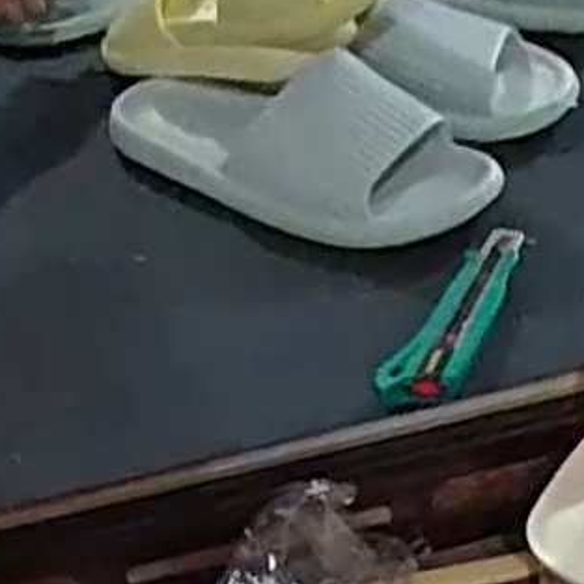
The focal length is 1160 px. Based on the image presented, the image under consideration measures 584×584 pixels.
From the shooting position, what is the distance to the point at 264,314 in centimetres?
67.8

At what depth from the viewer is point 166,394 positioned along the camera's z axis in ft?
2.165

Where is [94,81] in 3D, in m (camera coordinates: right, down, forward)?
(-0.156, -0.165, 0.940)

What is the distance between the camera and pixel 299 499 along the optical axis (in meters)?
0.581

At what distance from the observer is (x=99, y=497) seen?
59.9cm

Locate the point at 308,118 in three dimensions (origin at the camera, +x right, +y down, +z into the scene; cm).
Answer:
(1.1, -10.9, 74.6)

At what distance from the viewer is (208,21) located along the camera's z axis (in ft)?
2.739

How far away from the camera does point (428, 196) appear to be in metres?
0.736

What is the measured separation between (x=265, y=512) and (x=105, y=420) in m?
0.121

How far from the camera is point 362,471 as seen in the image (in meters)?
0.623

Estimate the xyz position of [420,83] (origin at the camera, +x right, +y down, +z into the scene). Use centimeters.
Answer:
(8.9, -14.4, 81.9)

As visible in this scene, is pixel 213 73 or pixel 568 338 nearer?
pixel 568 338

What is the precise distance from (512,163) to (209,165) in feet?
0.656

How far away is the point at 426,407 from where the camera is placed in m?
0.608

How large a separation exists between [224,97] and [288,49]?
7.7cm

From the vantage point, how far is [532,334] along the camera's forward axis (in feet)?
2.125

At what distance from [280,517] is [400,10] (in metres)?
0.366

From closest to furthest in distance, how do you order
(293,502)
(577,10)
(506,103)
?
(293,502) < (506,103) < (577,10)

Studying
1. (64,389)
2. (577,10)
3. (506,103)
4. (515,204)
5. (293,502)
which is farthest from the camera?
(577,10)

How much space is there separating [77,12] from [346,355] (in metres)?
0.466

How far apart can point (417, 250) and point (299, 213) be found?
8.3 centimetres

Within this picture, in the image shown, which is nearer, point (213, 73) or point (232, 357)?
point (232, 357)

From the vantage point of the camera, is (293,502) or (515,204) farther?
(515,204)
